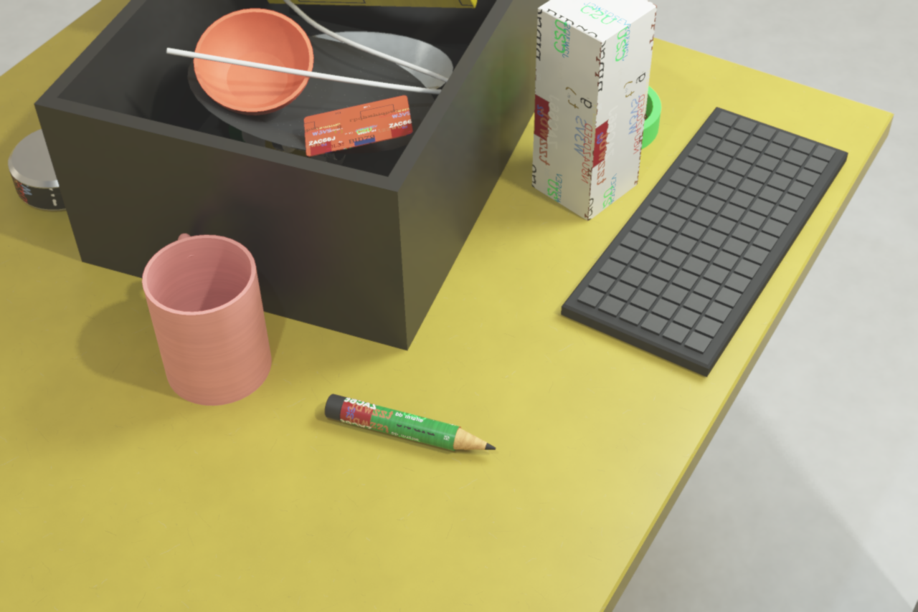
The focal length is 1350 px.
Q1. Distance, the mug @ x=214, y=338 to the card @ x=357, y=125? Tell me briefly.
A1. Best guess: 0.217 m.

Q2. Given the bowl @ x=256, y=46 and the mug @ x=214, y=338, return the one closer to the camera. Answer in a sentence.
A2. That's the mug.

Q3. Find the depth of the point at x=644, y=259. Tell me briefly.
A3. 1.126 m from the camera.

Q4. i need the depth for the card @ x=357, y=125
Tell me briefly.
A4. Around 1.087 m.

Q5. I'm trying to tell which is farther from the camera, the point at x=827, y=298 or the keyboard @ x=706, y=240. Answer in a sentence.
A5. My answer is the point at x=827, y=298.

